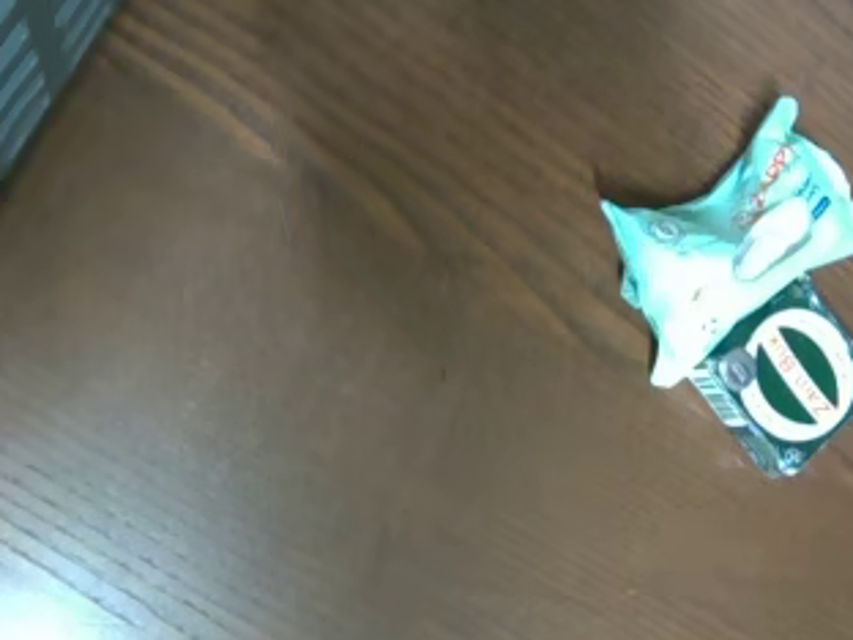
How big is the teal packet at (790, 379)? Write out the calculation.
Real size ≈ 6.7 cm
Opposite edges: (730, 428), (848, 334)
Apparent size = √((848 − 730)² + (428 − 334)²) = 151 px
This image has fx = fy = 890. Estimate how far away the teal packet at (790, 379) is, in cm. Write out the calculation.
Depth = focal length × real size / apparent size = 890 × 6.7 / 151 = 39.5 cm
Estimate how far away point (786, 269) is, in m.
0.364
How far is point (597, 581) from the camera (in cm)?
38.0
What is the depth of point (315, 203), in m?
0.351
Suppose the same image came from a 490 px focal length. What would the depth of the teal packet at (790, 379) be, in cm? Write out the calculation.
Depth = focal length × real size / apparent size = 490 × 6.7 / 151 = 21.7 cm
